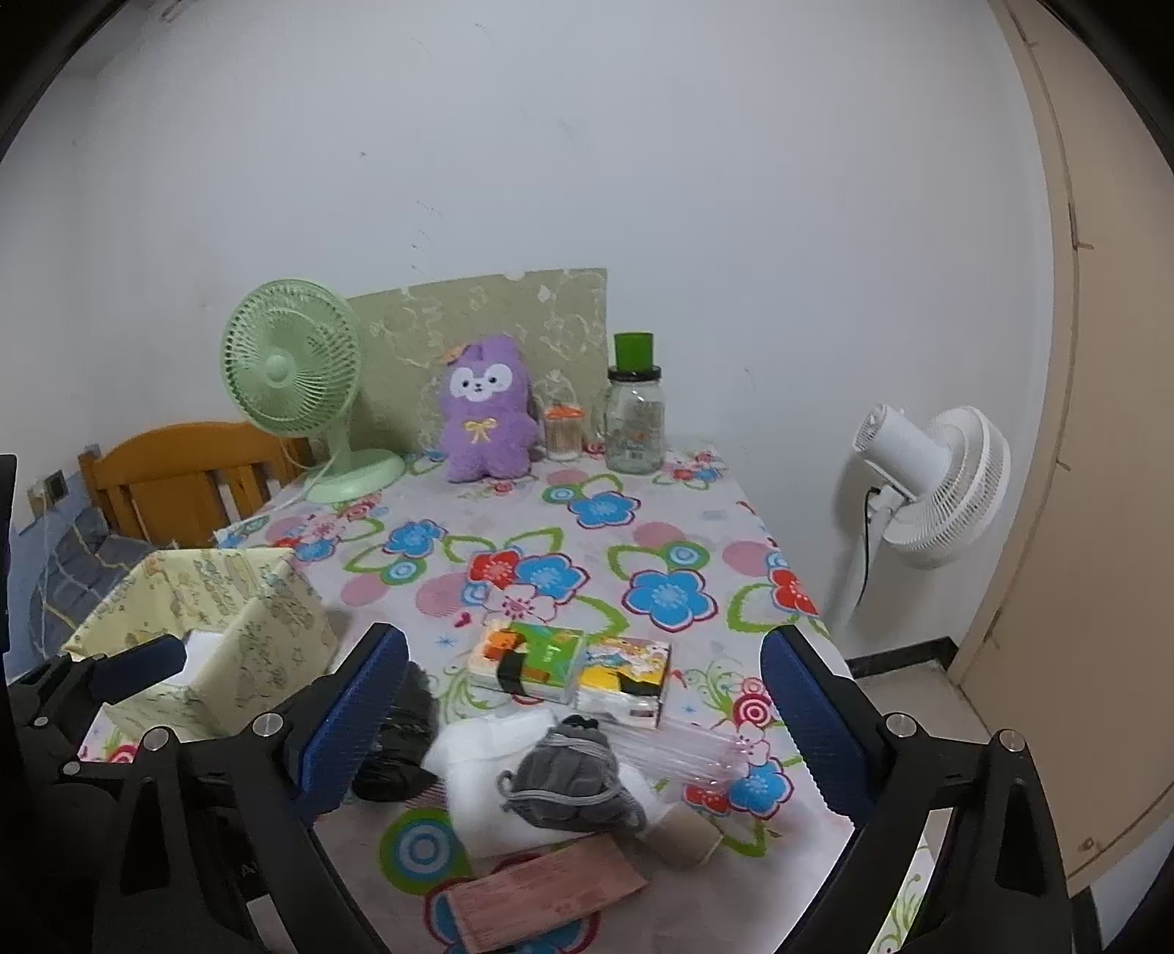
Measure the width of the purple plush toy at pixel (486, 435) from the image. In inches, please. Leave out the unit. 4.9
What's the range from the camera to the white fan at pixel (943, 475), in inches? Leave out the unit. 21.2
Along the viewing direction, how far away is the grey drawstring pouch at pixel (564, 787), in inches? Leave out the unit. 7.0
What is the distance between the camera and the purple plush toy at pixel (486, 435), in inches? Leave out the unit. 23.6
